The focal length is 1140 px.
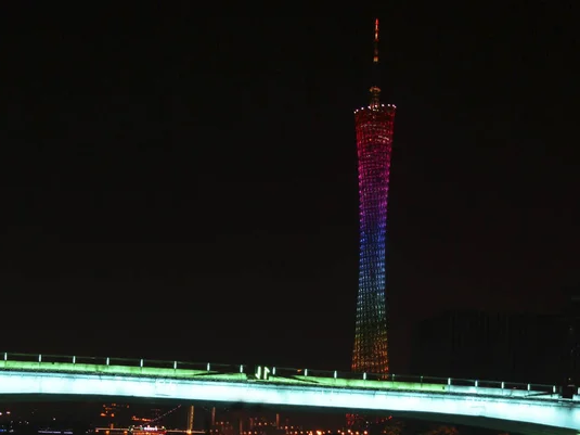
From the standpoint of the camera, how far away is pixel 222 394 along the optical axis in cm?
7747

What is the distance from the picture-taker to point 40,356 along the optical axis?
247 feet

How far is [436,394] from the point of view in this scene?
260 feet

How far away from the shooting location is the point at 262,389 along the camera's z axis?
78175mm

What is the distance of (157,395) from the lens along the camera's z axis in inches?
3026

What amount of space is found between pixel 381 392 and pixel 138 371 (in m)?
16.8

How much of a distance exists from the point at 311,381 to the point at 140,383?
11.9 metres

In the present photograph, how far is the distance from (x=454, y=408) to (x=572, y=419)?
829 centimetres

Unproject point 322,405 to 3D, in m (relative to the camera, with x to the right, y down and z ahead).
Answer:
(2.26, 13.02, 78.96)

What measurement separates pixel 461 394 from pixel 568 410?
7.73m

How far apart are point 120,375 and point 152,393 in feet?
8.89

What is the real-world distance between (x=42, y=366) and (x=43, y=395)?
7.19 feet

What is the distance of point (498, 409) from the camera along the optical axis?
7981cm

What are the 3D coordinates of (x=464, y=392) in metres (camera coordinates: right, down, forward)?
(12.19, 12.19, 79.48)

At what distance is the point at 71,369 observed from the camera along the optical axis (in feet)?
248

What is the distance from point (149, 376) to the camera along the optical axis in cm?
7618

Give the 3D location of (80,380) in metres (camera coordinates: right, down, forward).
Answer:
(-13.91, 10.81, 75.45)

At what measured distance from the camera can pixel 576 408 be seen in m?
79.9
